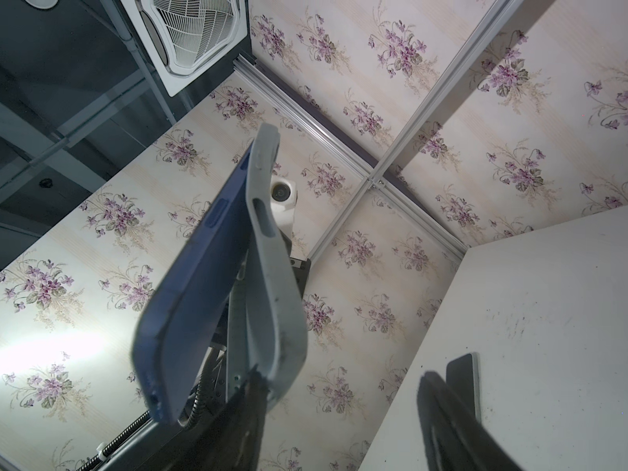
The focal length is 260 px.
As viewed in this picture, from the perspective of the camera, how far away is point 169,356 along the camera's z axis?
0.296 feet

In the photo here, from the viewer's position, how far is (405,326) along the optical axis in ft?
2.606

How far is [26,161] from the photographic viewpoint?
2118mm

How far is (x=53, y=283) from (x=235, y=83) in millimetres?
700

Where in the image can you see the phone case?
(273, 286)

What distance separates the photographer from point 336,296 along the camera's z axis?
789mm

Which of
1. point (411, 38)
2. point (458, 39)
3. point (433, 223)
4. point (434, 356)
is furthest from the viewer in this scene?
point (433, 223)

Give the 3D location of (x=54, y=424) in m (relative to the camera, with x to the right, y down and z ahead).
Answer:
(-0.554, 0.382, 0.635)

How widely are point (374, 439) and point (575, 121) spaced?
0.772 metres

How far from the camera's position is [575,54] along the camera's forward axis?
37.3 centimetres

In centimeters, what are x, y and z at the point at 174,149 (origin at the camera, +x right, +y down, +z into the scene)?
(-39.8, -23.3, 81.1)

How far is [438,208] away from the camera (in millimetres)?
831

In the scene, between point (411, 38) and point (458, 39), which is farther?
point (411, 38)

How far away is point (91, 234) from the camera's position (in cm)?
72.9

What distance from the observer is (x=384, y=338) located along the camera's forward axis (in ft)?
2.556

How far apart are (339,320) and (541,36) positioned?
719 mm

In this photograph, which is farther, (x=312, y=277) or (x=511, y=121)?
(x=312, y=277)

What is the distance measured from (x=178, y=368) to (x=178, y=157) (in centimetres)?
82.9
